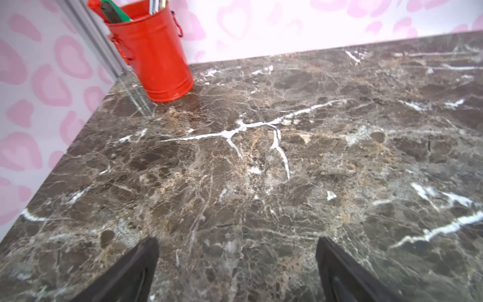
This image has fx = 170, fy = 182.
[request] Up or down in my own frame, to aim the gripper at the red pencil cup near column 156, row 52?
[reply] up
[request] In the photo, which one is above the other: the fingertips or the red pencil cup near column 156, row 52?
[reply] the red pencil cup near column 156, row 52
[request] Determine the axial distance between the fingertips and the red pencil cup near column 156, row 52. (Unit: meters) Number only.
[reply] 0.218
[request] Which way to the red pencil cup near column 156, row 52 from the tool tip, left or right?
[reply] left
